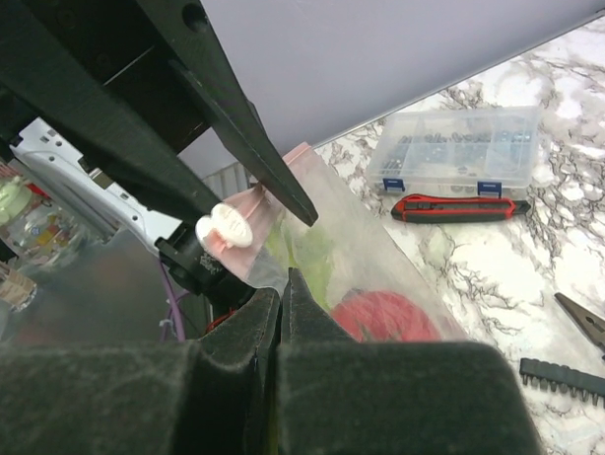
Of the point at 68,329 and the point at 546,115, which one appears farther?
the point at 68,329

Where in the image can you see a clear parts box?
[457,150]

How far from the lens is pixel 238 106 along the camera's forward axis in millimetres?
136

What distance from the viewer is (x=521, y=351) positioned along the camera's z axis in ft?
1.208

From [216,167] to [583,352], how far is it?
0.631 metres

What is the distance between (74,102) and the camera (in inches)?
4.60

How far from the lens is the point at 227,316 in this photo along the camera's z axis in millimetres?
513

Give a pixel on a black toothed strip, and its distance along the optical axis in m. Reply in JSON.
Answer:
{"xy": [571, 377], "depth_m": 0.333}

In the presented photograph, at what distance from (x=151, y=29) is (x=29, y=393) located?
127 mm

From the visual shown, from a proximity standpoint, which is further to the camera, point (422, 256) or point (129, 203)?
point (422, 256)

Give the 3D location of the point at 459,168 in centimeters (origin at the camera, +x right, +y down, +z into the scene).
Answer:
(19.6, -7.4, 48.0)

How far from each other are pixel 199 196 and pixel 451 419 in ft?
0.378

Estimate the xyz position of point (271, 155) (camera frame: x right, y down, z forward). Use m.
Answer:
(-0.011, -0.026, 0.141)

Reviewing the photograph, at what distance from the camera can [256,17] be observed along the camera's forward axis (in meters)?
0.572

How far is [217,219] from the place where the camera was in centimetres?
13.6

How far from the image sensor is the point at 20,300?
694 millimetres

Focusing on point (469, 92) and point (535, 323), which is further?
point (469, 92)

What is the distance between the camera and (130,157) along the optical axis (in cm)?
12.4

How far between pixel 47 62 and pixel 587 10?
2.879ft
